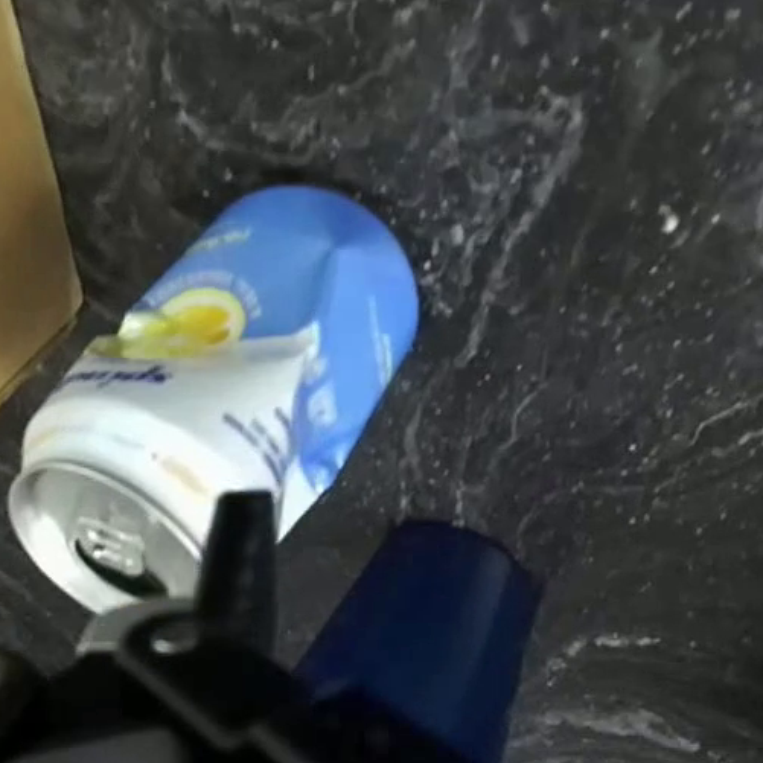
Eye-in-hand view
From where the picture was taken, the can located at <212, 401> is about 24.2 cm away.
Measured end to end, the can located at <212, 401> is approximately 12.2 cm.
